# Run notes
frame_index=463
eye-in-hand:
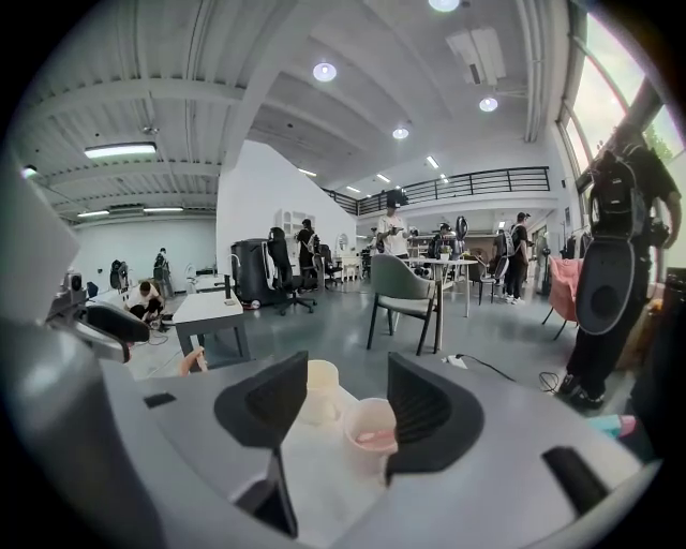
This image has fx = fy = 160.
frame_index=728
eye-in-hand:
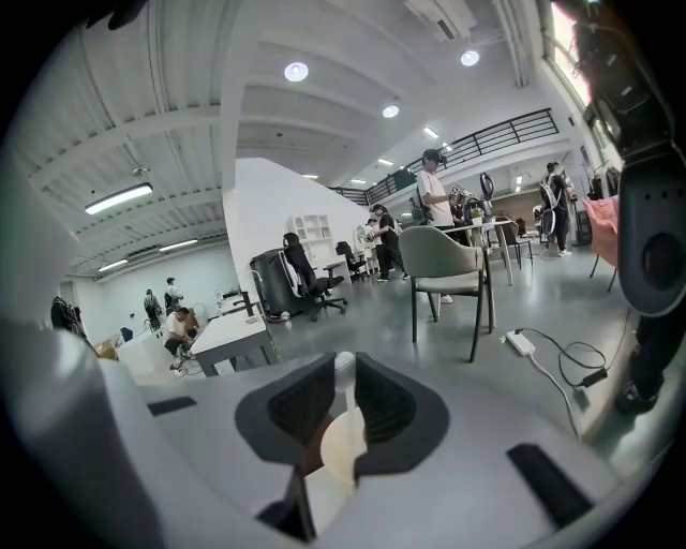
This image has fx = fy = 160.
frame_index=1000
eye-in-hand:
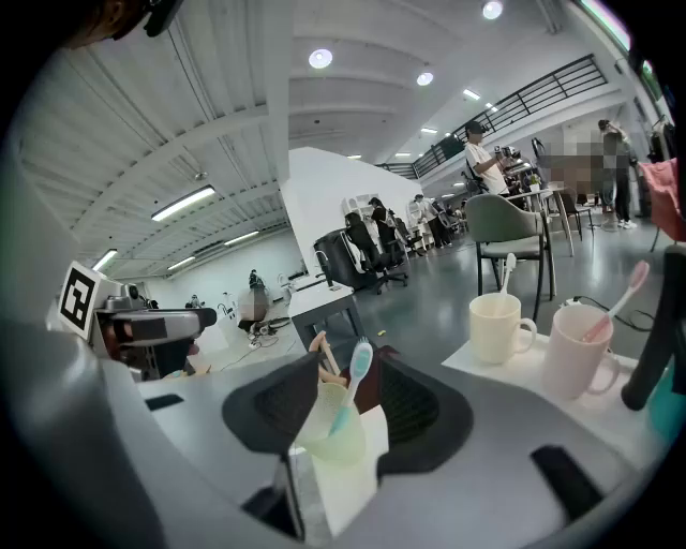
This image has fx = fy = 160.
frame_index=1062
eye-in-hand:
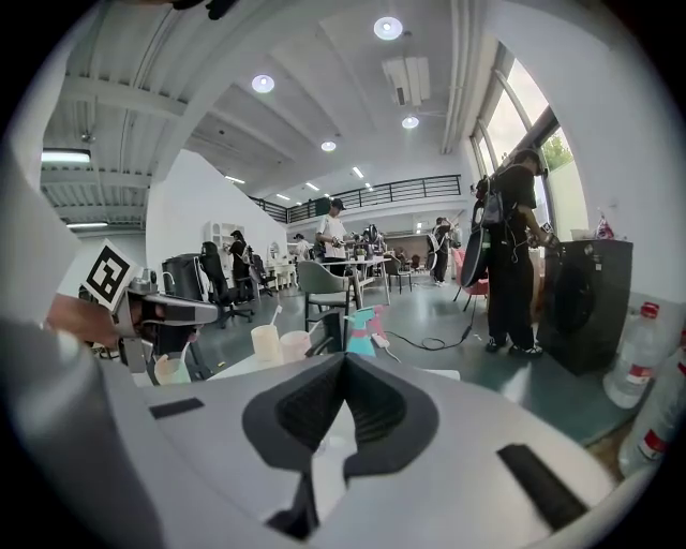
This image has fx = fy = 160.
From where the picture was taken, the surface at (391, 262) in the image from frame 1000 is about 214 centimeters away.
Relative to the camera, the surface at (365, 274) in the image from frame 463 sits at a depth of 590 centimeters.
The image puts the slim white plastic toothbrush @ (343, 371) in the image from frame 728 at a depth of 10 centimeters.
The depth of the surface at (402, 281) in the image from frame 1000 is 217 centimeters.
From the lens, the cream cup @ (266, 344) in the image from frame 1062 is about 44 centimeters away.
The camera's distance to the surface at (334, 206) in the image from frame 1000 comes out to 364 centimeters.
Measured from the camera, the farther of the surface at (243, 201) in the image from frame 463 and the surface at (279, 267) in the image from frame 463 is the surface at (243, 201) in the image from frame 463.
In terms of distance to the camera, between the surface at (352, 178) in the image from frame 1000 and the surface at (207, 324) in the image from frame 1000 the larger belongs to the surface at (352, 178) in the image from frame 1000.
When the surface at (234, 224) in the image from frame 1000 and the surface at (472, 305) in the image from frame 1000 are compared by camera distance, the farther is the surface at (234, 224) in the image from frame 1000.
